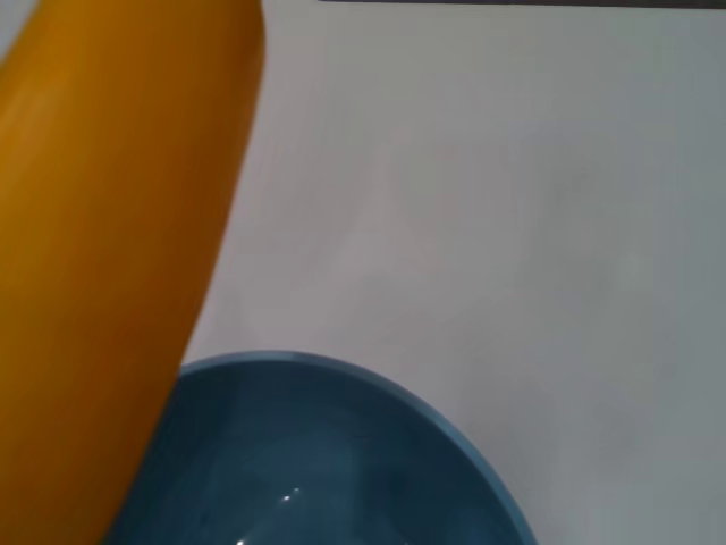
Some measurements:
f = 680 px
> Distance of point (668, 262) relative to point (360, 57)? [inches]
About 8.9 in
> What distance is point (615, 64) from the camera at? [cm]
About 37.8 cm
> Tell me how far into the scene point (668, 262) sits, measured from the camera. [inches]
About 12.4 in
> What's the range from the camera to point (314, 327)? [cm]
About 34.6 cm
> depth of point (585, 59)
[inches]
About 15.2 in
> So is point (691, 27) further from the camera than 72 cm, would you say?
No
